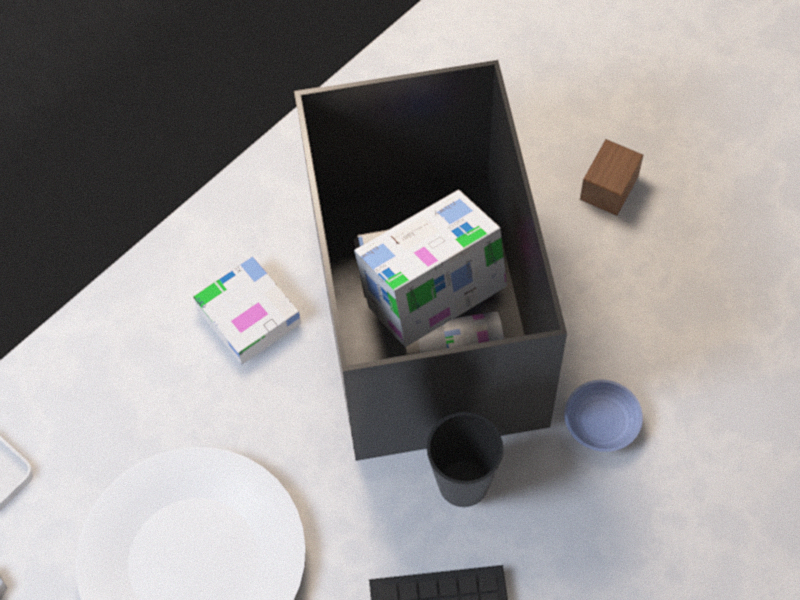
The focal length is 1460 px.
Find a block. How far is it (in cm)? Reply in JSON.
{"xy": [611, 177], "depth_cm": 156.1}
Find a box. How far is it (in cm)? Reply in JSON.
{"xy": [432, 267], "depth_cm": 132.4}
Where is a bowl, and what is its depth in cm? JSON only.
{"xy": [603, 415], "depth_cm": 148.1}
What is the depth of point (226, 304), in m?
1.519
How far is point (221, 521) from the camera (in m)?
1.440
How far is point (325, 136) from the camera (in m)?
1.477
